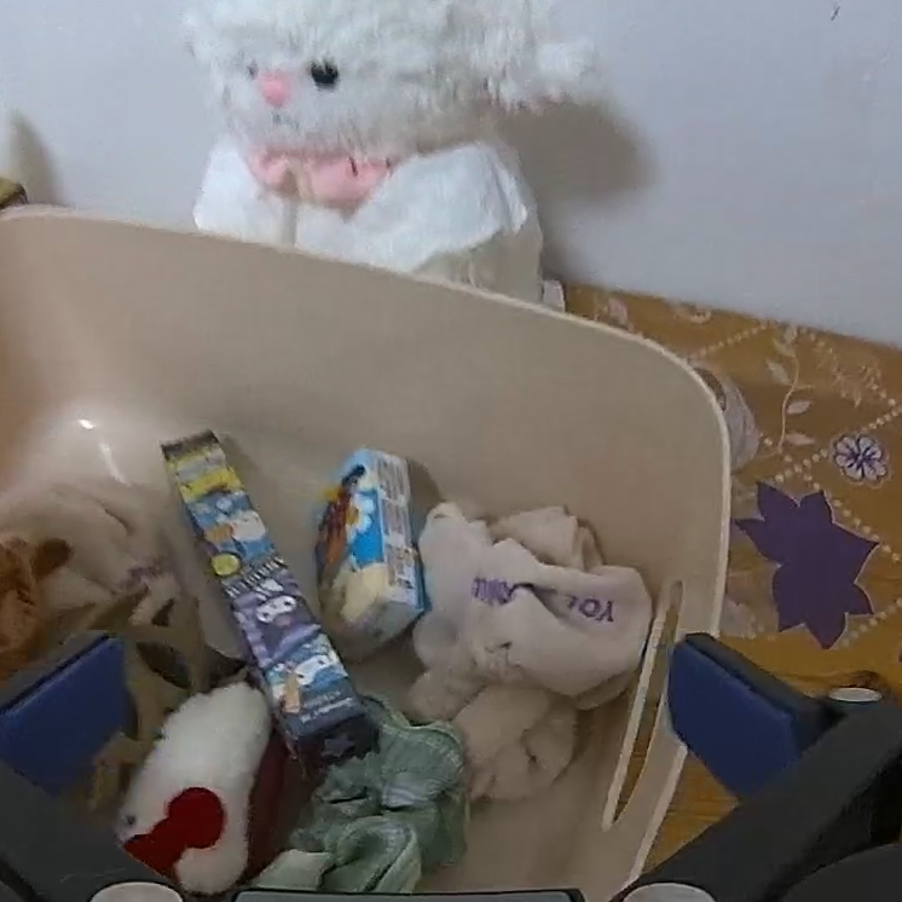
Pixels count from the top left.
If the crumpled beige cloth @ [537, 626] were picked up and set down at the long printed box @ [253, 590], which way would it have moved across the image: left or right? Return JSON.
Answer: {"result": "left"}
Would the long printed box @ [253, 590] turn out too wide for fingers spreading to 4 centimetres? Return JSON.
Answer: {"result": false}
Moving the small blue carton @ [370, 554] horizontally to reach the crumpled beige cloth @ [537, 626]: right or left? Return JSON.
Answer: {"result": "right"}
